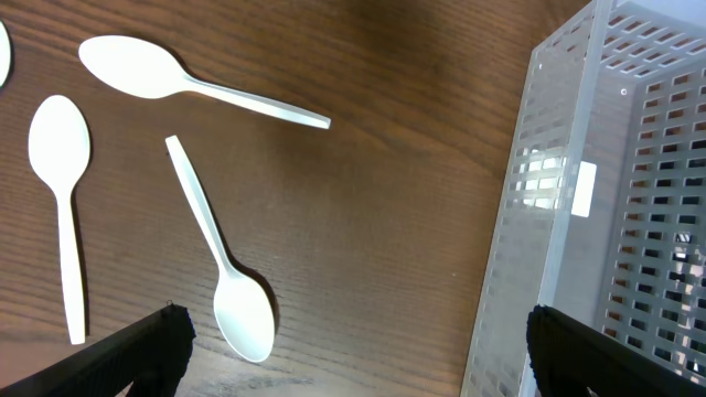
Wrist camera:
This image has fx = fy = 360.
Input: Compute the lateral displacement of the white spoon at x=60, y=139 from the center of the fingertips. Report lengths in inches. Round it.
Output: Left: 8 in
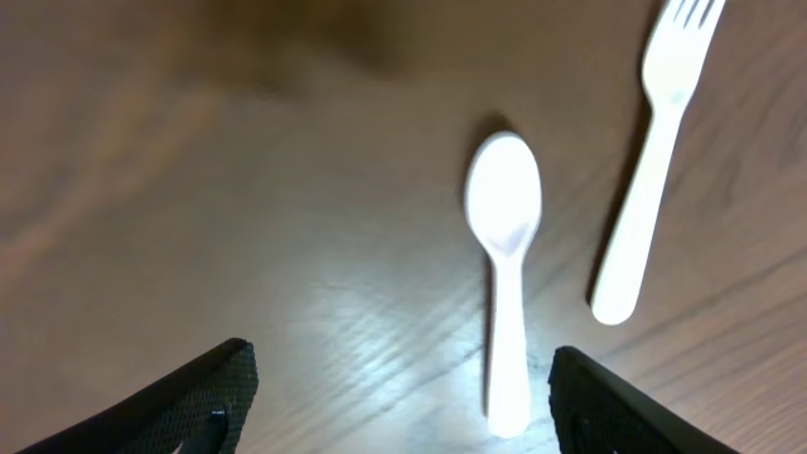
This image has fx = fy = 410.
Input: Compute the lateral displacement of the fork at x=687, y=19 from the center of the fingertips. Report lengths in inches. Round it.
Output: Right: 5 in
